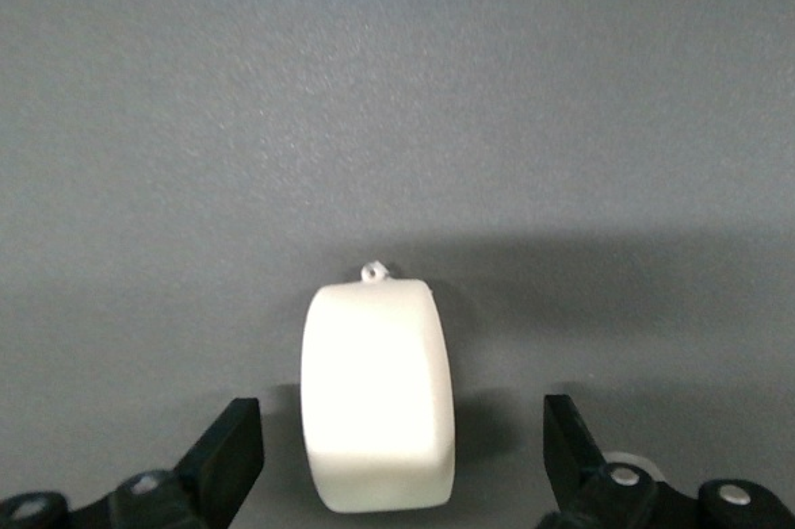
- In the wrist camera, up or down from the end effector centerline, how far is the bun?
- Estimate: 0.028 meters up.
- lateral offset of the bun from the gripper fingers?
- Roughly 0.004 meters to the left.
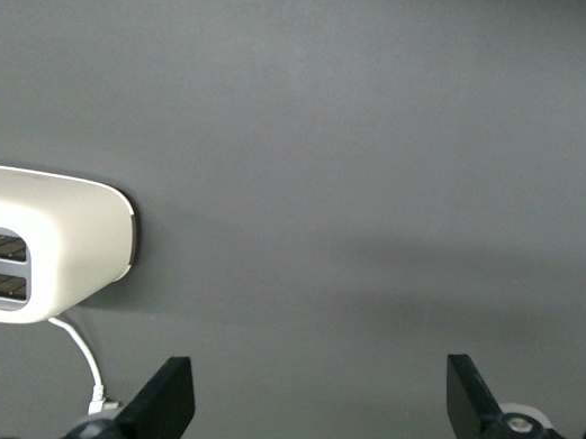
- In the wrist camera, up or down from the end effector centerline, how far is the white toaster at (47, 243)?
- Estimate: 0.016 meters up.
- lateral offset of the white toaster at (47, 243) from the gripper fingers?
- Roughly 0.285 meters to the left.
